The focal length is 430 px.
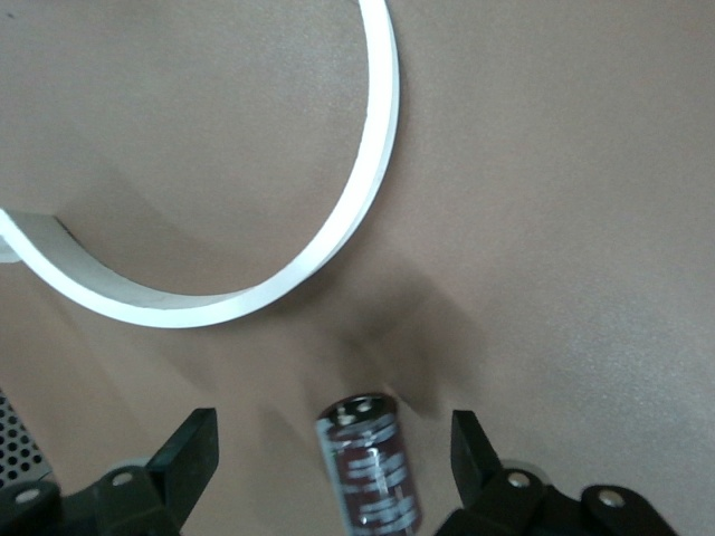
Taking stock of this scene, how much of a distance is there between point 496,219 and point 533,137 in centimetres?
3.0

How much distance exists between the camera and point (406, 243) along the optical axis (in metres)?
0.158

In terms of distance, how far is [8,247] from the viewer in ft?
0.552

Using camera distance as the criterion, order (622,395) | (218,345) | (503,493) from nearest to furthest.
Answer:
1. (503,493)
2. (622,395)
3. (218,345)

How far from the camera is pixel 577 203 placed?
146mm

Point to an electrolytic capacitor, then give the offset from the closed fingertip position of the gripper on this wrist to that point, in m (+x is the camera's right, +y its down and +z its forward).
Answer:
(372, 468), offset (0.014, 0.004, -0.019)

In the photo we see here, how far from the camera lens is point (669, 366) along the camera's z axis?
150 mm

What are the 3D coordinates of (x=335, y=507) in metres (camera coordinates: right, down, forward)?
(-0.011, 0.098, 0.180)

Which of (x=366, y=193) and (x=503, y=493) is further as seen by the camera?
(x=366, y=193)

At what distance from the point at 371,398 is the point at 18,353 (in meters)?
0.161

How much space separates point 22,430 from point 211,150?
0.160 metres

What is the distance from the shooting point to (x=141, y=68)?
0.163 meters

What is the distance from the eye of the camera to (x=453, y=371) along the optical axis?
16.3 cm

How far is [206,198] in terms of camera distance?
0.167 metres

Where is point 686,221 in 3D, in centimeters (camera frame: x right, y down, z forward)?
(10.8, -1.7, 14.2)

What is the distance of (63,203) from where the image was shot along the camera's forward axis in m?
0.178

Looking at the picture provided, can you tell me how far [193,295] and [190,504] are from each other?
7.7cm

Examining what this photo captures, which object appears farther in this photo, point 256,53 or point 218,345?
point 218,345
